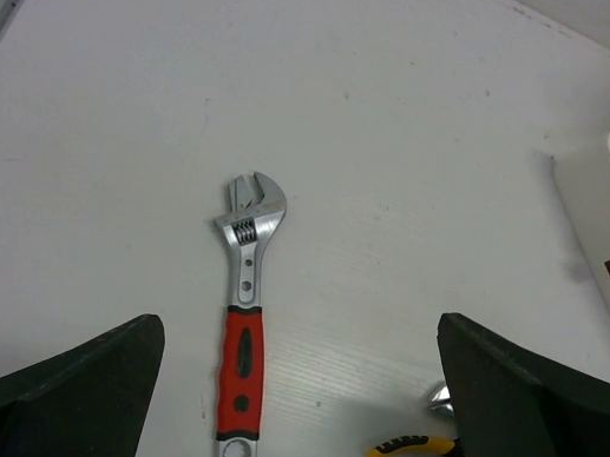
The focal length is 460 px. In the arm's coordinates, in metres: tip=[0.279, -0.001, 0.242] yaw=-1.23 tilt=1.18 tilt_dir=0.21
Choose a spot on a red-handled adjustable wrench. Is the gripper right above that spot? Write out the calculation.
Red-handled adjustable wrench: pixel (246, 349)
Where the gripper would land: (225, 370)
Offset right in the image ≈ 0.016 m
Offset up in the image ≈ 0.017 m
Image right, in the arm's axes = (cos(yaw), sin(yaw)) = (cos(-1.23), sin(-1.23)) = (0.334, -0.942)
Image up, in the arm's axes = (-sin(yaw), cos(yaw)) = (0.942, 0.334)
Move = offset right × image right + offset up × image up = 0.016 × (0.334, -0.942) + 0.017 × (0.942, 0.334) = (0.021, -0.009) m
Target = tip + move = (0.279, -0.001) + (0.021, -0.009) = (0.300, -0.010) m
Length of the move = √(0.021² + (-0.009)²) = 0.023 m
Lined up (within 0.02 m)? 0.023 ≥ 0.02, so no
